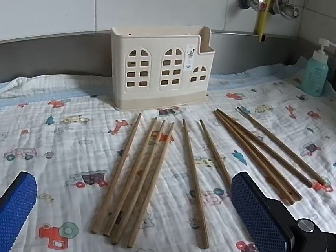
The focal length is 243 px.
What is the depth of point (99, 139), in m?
0.371
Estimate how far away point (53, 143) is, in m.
0.357
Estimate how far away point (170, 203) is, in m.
0.272
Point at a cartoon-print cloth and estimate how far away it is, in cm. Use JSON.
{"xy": [36, 150], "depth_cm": 34.3}
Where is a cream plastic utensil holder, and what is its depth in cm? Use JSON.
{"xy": [162, 68], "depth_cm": 42.0}
